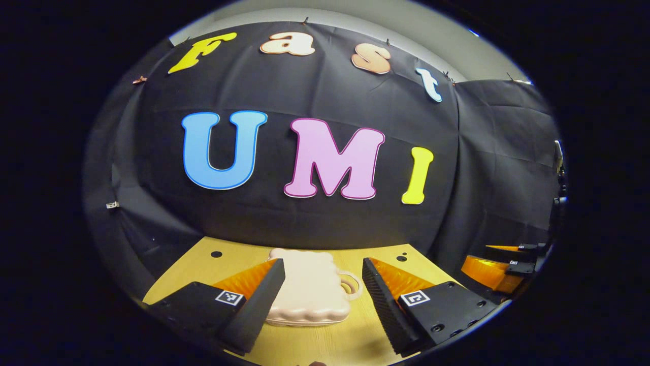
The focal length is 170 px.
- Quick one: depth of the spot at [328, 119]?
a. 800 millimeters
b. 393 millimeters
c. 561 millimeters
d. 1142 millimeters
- c
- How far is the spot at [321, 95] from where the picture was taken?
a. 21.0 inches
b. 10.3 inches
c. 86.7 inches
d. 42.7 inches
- a
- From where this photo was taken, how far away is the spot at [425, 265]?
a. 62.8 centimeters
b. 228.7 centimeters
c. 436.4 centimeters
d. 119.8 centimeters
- a
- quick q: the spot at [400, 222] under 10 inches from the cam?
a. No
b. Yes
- a
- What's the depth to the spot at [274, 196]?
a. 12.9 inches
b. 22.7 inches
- b
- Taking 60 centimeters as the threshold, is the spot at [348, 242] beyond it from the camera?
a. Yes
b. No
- a
